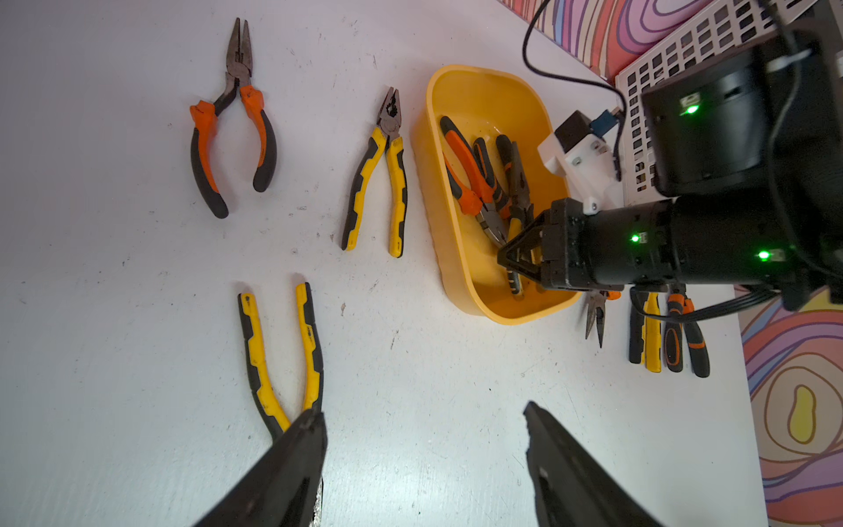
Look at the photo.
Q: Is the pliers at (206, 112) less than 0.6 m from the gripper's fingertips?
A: Yes.
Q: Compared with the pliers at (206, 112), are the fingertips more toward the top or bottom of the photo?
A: Bottom.
